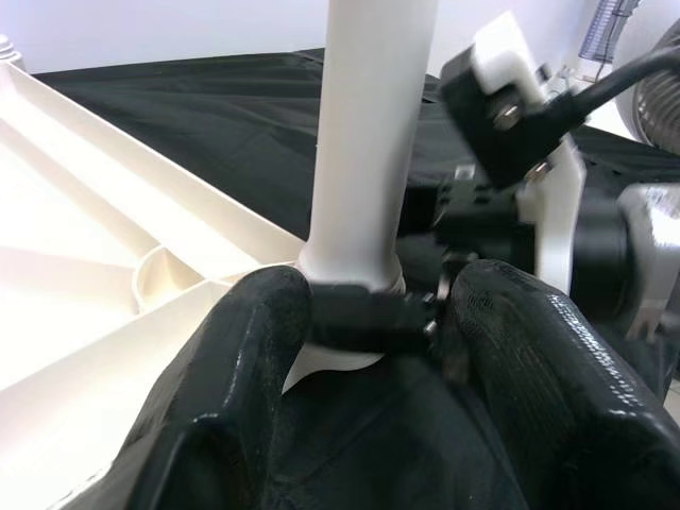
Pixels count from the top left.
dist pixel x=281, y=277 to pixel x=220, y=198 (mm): 147
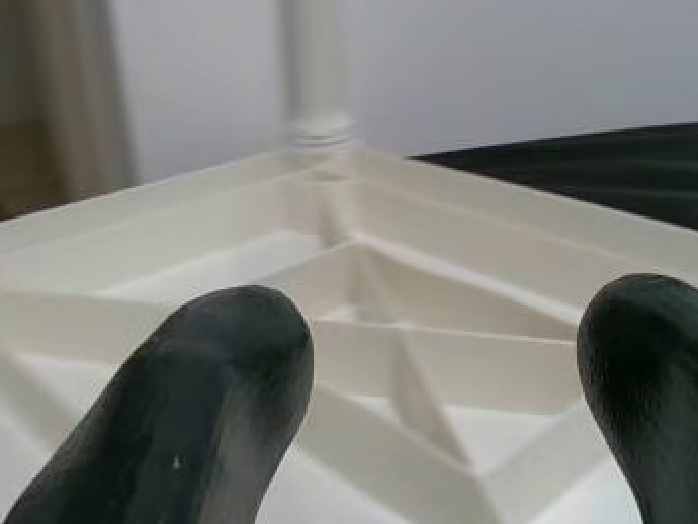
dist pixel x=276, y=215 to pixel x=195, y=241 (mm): 48
